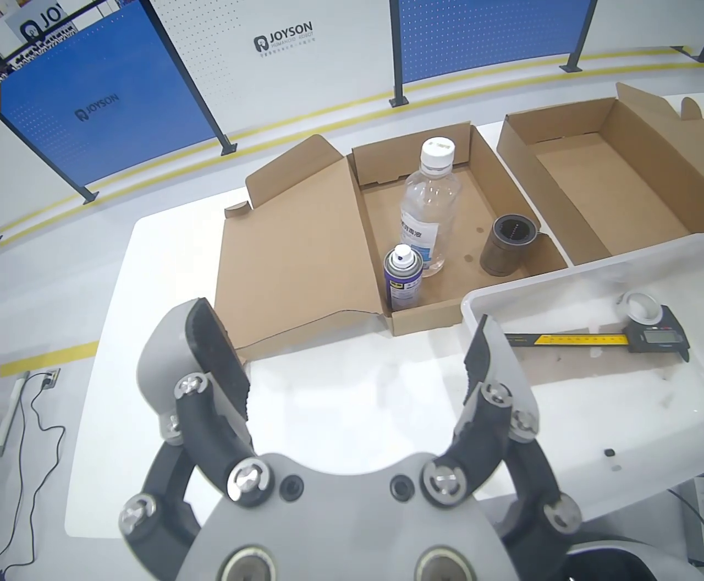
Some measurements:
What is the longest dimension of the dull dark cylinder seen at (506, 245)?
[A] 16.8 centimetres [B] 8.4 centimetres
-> B
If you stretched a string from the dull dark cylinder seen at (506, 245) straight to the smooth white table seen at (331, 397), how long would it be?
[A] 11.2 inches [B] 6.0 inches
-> A
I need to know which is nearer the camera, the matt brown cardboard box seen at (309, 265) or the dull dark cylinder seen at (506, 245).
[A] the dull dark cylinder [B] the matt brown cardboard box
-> A
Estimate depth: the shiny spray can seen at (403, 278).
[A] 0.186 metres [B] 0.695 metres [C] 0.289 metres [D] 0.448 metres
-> C
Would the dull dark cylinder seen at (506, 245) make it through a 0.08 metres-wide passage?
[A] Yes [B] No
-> A
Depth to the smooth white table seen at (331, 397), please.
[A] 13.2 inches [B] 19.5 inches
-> A
